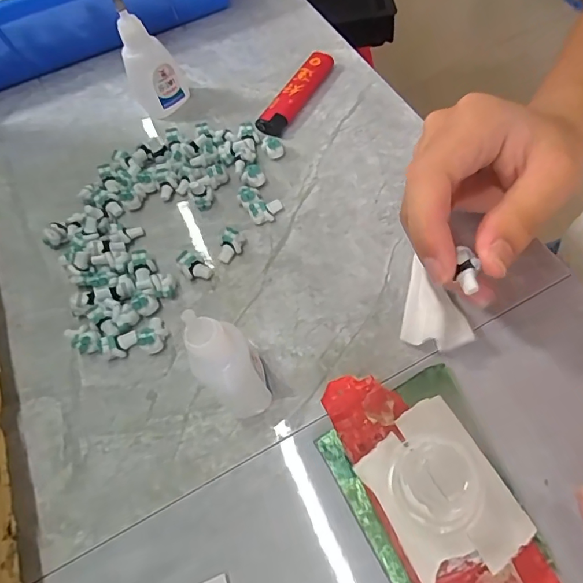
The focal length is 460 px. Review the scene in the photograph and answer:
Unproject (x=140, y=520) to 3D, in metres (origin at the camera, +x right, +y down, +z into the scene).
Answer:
(-0.063, 0.097, 0.213)

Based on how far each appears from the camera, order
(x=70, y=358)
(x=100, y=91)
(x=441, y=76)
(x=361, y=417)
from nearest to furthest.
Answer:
(x=361, y=417)
(x=70, y=358)
(x=100, y=91)
(x=441, y=76)

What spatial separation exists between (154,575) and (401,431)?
4.53 inches

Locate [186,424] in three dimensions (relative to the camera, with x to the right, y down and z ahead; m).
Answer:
(-0.048, 0.061, 0.227)

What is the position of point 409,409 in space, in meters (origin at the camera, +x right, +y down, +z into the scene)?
(0.053, 0.052, 0.205)

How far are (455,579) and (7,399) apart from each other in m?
0.222

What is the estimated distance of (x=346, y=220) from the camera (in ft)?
0.860

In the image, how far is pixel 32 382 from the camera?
10.00 inches

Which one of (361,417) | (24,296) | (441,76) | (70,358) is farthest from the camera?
(441,76)

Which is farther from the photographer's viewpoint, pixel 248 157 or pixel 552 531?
pixel 248 157

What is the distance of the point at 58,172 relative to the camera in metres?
0.328

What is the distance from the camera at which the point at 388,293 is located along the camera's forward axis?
237 millimetres

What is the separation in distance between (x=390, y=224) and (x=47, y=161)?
24.4 centimetres

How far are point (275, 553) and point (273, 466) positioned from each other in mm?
32

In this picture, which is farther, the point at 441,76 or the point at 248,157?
the point at 441,76

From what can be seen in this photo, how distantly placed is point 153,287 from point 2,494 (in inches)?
4.24

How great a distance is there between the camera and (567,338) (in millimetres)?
209

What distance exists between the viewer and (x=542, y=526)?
17.8cm

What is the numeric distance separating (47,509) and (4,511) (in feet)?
0.060

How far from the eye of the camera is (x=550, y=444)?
0.631 feet

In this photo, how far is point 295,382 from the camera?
226 millimetres

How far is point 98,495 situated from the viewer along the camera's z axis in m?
0.220

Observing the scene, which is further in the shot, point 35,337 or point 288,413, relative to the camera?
point 35,337
